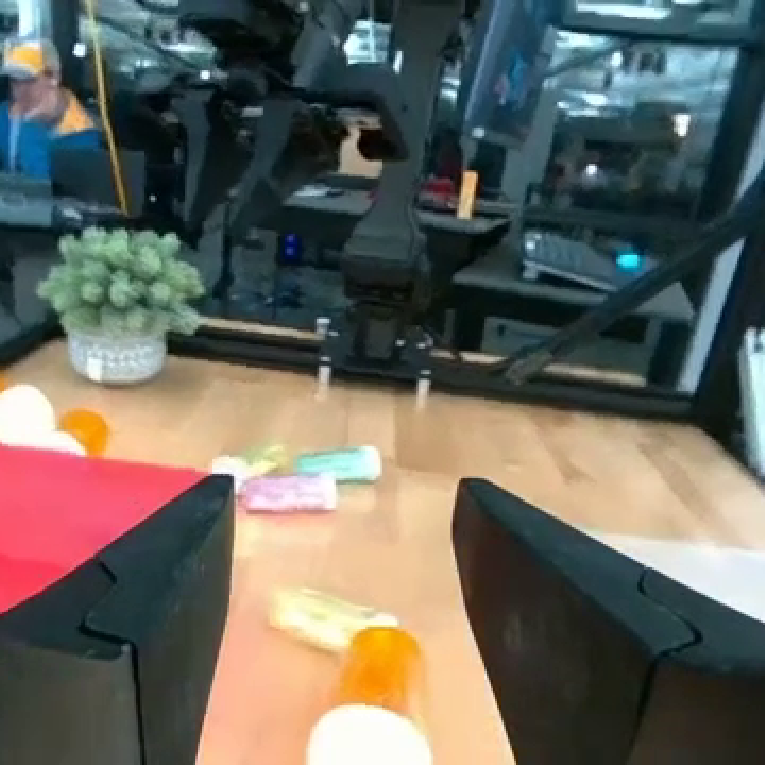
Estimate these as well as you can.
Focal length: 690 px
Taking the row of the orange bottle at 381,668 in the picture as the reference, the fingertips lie above it.
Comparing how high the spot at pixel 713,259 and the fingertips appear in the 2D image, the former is higher.
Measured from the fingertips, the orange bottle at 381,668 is 208mm away.
